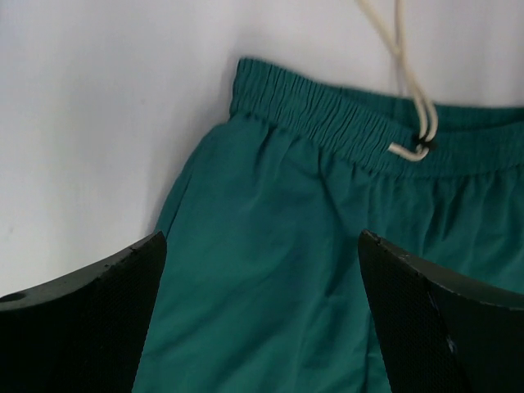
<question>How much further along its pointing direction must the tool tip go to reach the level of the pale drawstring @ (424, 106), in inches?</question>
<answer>7.5 in</answer>
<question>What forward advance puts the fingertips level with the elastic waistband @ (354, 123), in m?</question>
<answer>0.152 m</answer>
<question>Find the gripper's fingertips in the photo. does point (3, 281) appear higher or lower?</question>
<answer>lower</answer>
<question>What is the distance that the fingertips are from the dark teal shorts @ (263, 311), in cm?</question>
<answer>17.2 cm</answer>
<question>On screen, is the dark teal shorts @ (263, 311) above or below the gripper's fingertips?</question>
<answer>below</answer>
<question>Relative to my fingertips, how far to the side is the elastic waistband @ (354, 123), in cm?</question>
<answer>right by 8.4 cm</answer>
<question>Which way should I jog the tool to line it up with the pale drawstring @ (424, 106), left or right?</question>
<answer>right</answer>
